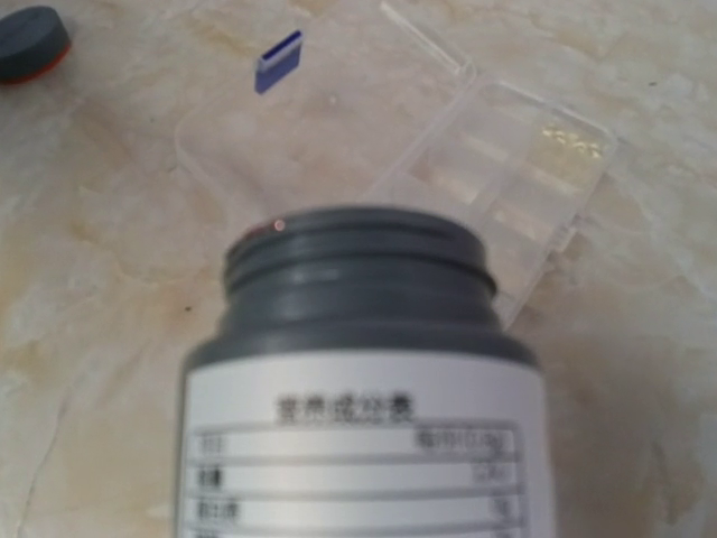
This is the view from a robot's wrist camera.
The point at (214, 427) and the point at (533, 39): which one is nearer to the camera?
the point at (214, 427)
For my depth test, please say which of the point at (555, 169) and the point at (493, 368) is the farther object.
the point at (555, 169)
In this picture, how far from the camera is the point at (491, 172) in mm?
232 mm
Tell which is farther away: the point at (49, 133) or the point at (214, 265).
the point at (49, 133)
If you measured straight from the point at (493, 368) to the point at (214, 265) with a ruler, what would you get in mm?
166 mm
